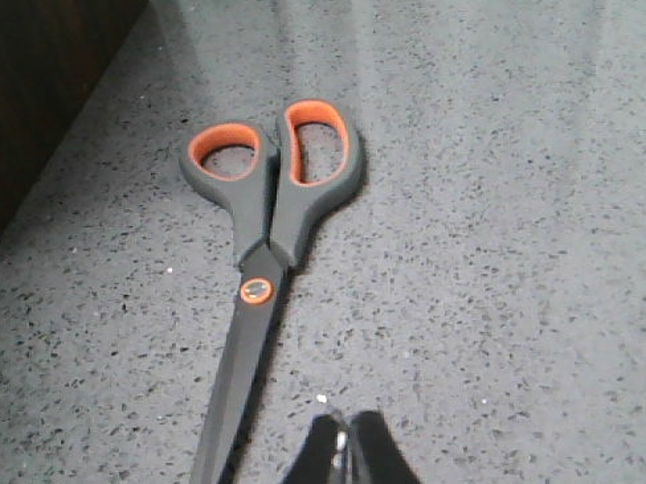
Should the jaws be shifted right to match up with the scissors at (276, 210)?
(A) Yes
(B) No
(B) No
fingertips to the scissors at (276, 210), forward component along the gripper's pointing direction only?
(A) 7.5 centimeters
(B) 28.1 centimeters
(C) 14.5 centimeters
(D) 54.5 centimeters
(C) 14.5 centimeters
